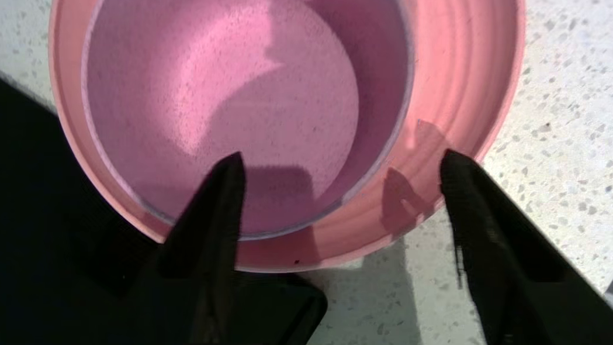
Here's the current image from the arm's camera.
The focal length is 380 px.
Prompt: Is the spot at pixel (x=153, y=75) farther from the camera than the spot at pixel (x=285, y=245)? (Y/N)
Response: Y

Prompt: Calculate the distance from the spot at pixel (x=153, y=75) to the spot at pixel (x=455, y=79). Measure in cm.
Response: approx. 13.6 centimetres

Prompt: Is the camera more than 8.1 centimetres away from the spot at pixel (x=340, y=171)? (Y/N)
Response: Y

